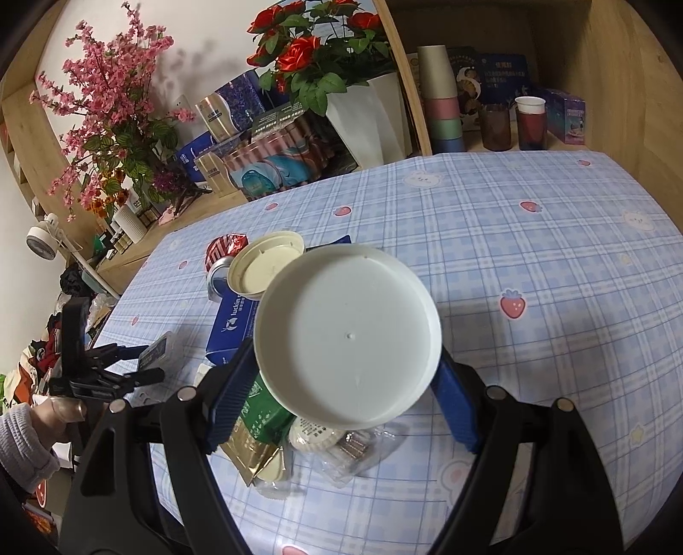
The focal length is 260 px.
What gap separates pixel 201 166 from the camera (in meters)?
0.718

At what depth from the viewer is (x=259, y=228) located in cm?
45.1

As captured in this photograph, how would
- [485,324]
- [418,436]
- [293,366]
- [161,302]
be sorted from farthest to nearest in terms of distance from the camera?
1. [161,302]
2. [485,324]
3. [418,436]
4. [293,366]

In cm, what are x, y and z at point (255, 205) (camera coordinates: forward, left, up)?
(53.7, 18.8, 14.8)

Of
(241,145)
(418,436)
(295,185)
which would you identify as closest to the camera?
(418,436)

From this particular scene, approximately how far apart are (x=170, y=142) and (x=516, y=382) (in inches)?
50.45

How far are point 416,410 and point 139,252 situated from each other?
117.2 cm

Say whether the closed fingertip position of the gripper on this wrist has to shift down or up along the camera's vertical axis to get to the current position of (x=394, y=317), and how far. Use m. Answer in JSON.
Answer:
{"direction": "up", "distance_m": 0.019}

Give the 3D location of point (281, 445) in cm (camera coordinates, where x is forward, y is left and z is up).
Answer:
(16.8, 4.7, -13.3)

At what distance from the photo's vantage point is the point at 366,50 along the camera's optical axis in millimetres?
311

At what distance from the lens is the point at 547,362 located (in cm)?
14.9

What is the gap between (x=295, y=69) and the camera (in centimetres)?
30.3

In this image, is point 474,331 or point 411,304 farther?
point 474,331

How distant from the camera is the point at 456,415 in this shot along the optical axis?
0.070 m

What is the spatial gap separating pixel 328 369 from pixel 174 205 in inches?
46.57

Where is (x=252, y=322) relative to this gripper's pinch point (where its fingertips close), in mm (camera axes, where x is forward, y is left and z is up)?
(101, 84, -8)

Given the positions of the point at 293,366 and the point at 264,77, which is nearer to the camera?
the point at 293,366

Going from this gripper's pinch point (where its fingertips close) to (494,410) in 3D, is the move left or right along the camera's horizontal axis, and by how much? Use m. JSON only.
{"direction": "right", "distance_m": 0.044}

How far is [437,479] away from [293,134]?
56.3 cm

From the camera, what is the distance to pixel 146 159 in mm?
780

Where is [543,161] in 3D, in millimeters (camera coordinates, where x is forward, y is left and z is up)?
(319, -344, 192)

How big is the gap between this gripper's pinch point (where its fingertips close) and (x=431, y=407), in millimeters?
97

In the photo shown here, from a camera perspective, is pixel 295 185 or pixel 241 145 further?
pixel 241 145

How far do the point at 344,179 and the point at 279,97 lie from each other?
39.6 cm

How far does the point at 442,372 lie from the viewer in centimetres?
8.8

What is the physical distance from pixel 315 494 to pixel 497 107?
0.649 metres

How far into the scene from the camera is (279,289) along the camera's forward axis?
0.102 m
